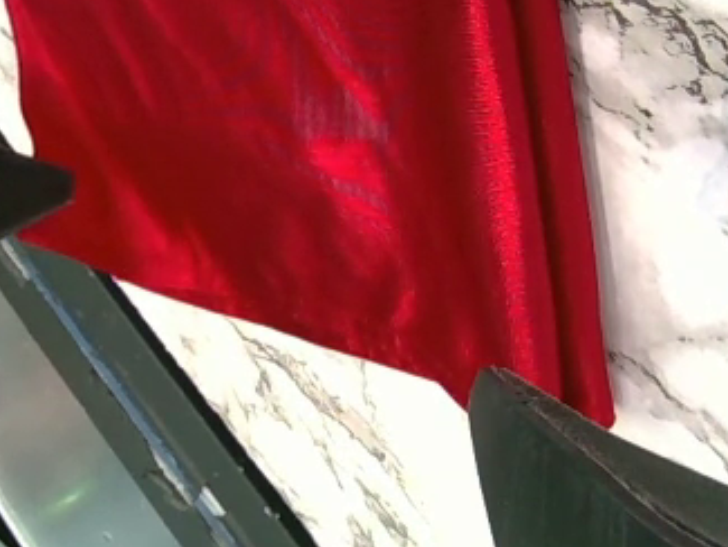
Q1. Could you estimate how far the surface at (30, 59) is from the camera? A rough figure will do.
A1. About 0.33 m from the camera.

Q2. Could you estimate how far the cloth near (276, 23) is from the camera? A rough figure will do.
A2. About 0.23 m from the camera.

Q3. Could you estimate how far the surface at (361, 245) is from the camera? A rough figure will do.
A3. About 0.24 m from the camera.

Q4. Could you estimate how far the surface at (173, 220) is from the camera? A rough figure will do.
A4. About 0.31 m from the camera.

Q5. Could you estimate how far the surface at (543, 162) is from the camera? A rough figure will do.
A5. About 0.18 m from the camera.

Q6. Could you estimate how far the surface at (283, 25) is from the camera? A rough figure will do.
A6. About 0.22 m from the camera.

